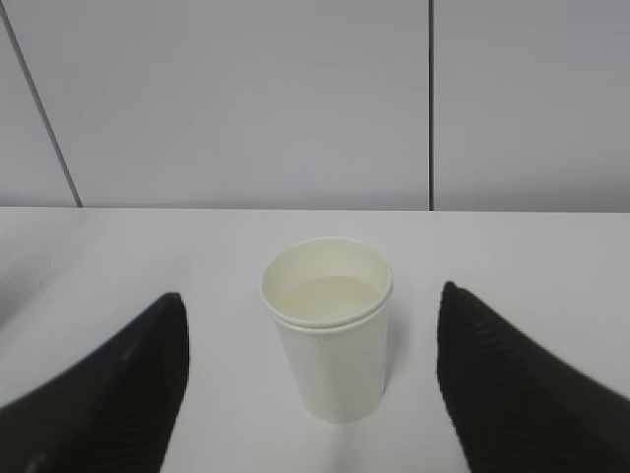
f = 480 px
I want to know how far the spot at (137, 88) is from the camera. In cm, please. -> It's roughly 48.8cm from the lens.
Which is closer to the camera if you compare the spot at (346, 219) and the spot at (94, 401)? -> The spot at (94, 401), it seems.
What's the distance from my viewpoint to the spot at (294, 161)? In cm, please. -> 49.5cm, roughly.
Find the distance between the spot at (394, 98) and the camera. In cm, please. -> Maybe 43.7cm.
